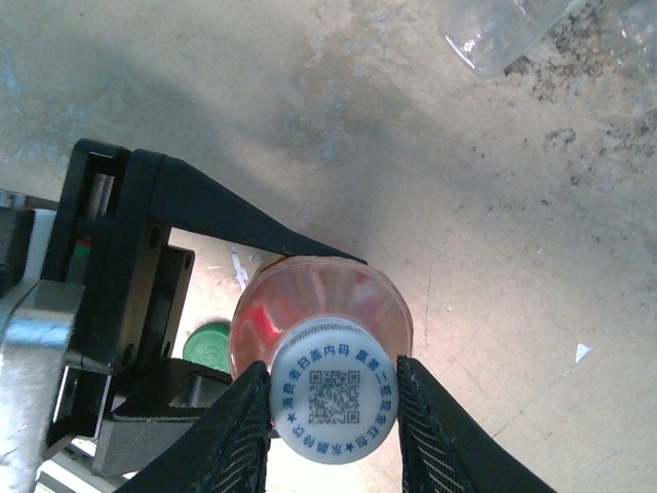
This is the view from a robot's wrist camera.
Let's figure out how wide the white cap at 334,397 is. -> Around 3 cm.
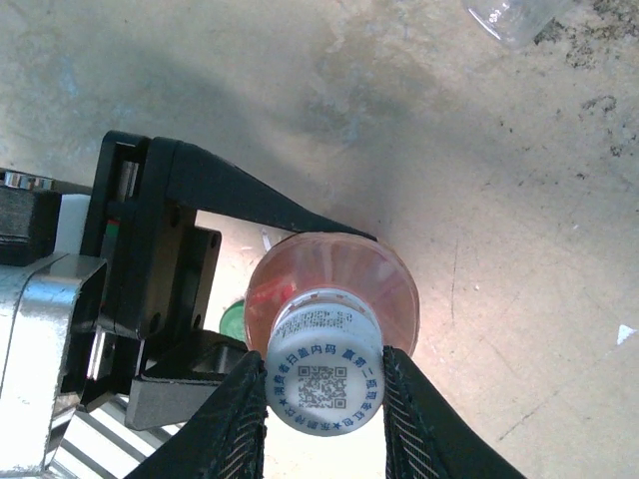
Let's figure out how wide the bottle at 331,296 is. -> Around 6 cm.
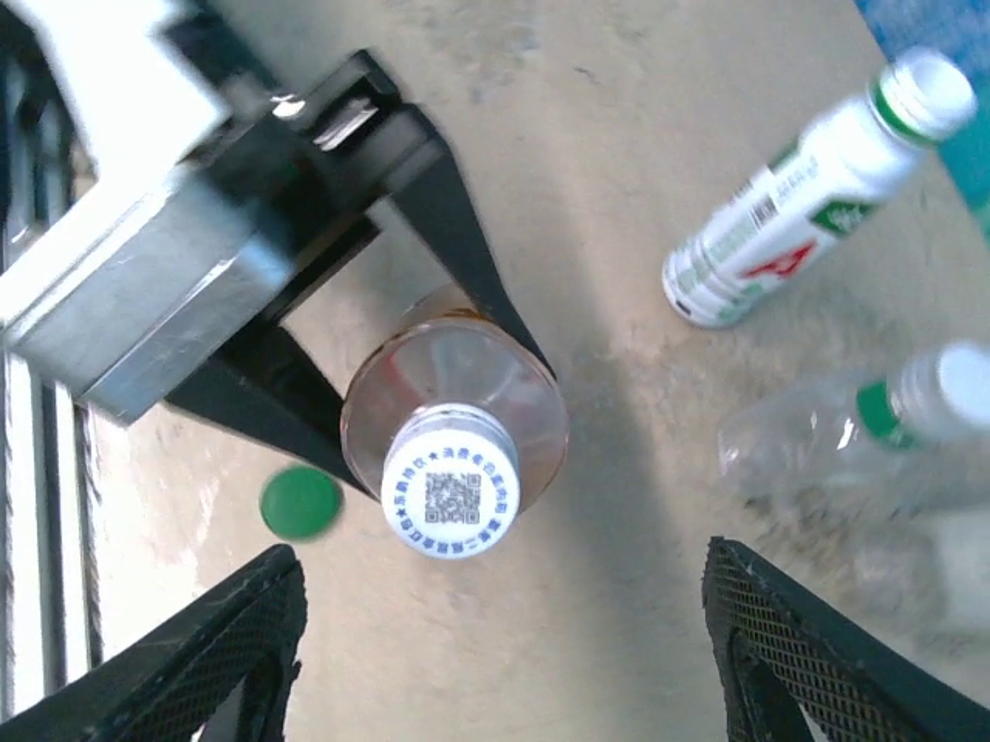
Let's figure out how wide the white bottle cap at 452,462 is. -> Around 3 cm.
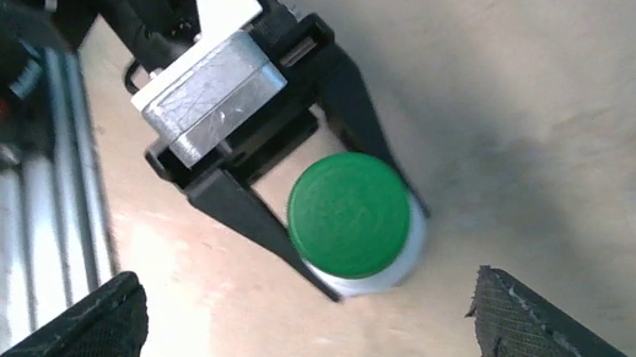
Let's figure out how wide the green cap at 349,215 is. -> Around 4 cm.
